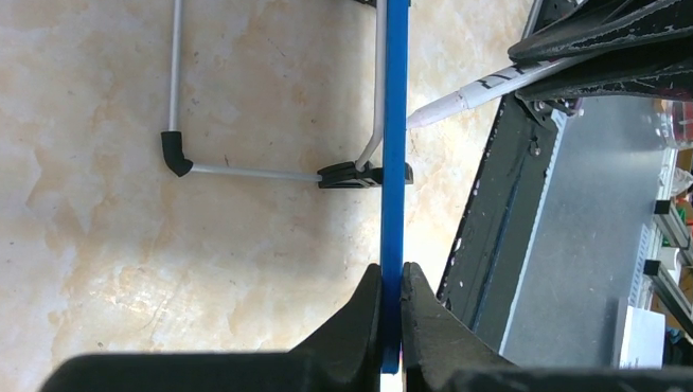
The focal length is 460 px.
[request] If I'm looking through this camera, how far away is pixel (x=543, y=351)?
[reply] 538 mm
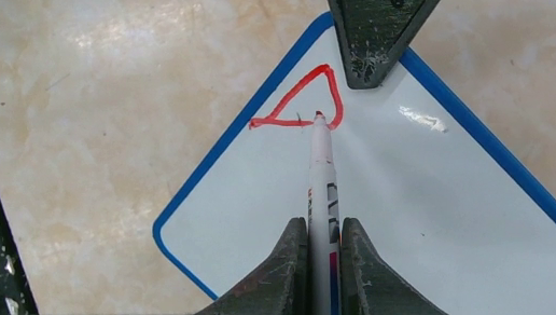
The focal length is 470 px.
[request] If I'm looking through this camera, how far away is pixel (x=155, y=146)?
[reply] 351 mm
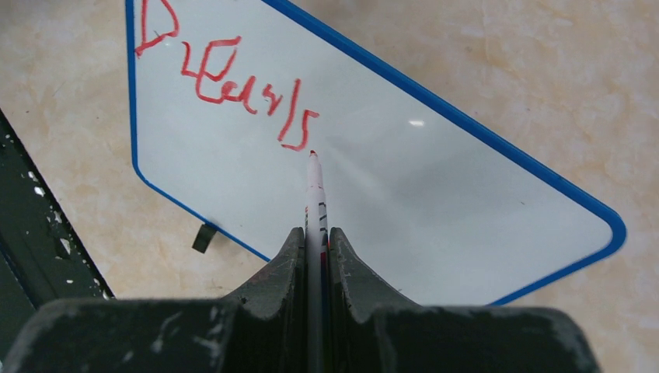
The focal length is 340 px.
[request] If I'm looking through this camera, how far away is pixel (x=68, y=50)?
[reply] 338 mm
